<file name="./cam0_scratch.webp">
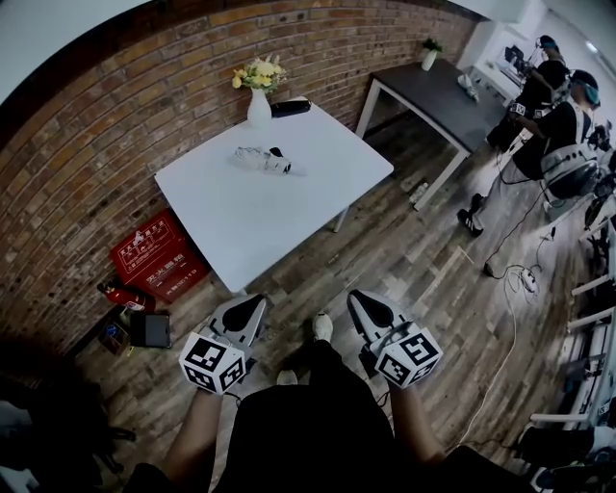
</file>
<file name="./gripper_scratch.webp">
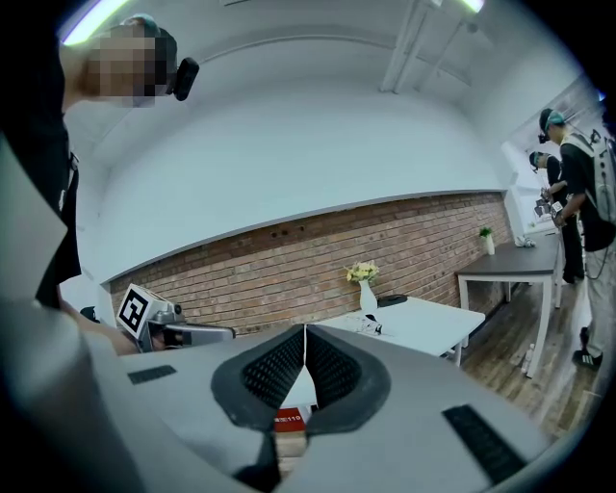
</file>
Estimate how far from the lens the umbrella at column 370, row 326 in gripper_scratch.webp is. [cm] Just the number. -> 54.4
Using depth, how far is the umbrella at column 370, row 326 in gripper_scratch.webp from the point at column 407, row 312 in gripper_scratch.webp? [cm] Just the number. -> 26.3
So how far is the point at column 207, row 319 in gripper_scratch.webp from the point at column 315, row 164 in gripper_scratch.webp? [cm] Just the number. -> 129.0
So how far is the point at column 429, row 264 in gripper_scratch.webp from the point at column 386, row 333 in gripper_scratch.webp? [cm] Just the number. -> 75.3
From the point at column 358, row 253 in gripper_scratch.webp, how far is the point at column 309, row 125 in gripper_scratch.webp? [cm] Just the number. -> 101.4
